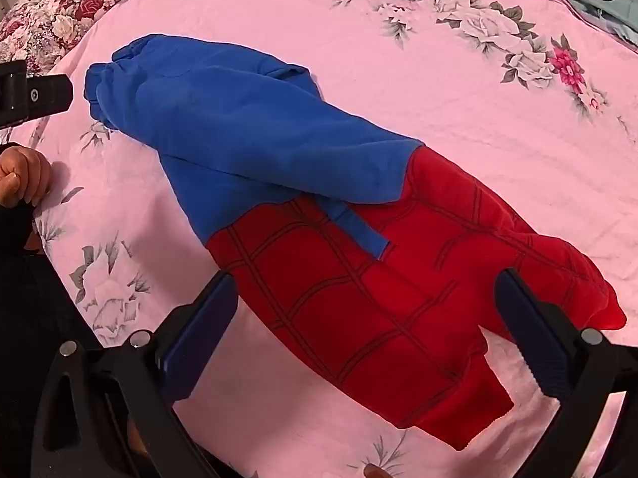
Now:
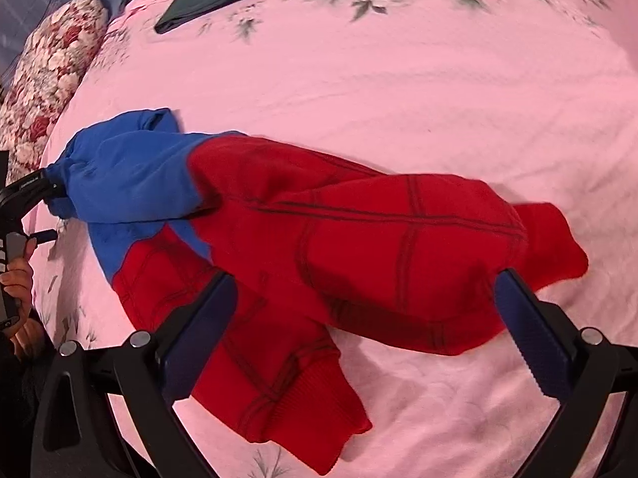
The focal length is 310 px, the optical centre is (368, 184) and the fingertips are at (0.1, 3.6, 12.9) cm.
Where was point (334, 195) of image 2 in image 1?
[537, 243]
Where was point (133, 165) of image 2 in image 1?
[278, 120]
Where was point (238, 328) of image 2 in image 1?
[411, 323]
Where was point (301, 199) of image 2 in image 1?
[521, 238]
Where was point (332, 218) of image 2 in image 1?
[533, 258]
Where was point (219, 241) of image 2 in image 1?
[407, 242]
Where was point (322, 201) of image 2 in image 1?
[532, 245]
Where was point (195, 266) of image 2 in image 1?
[359, 256]
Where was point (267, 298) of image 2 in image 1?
[443, 303]
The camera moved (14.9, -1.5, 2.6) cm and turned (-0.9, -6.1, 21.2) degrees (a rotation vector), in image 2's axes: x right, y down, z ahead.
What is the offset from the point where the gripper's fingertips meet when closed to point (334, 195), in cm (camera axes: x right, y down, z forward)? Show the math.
In image 1: (537, 243)
Lens distortion: too large to triangulate
Depth by eye ≈ 14.2 cm
Right of the camera = (x - centre x) × depth / focal length = (334 - 368) × 14.2 / 310 = -1.6 cm
Down from the camera = (y - centre y) × depth / focal length = (195 - 184) × 14.2 / 310 = 0.5 cm
Offset = (right, down, depth) - fingertips = (-1.6, 0.5, 14.2) - (0.1, 3.6, 12.9) = (-1.7, -3.1, 1.3) cm
Is that point where the fingertips would close? no
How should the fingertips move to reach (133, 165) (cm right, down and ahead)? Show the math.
In image 1: (278, 120)
Lens distortion: too large to triangulate
Depth by eye ≈ 21.3 cm
Right of the camera ≈ -20.5 cm
Down from the camera ≈ -1.7 cm
Offset = (right, down, depth) - fingertips = (-20.5, -1.7, 21.3) - (0.1, 3.6, 12.9) = (-20.6, -5.3, 8.4) cm
Is that point where the fingertips would close? no
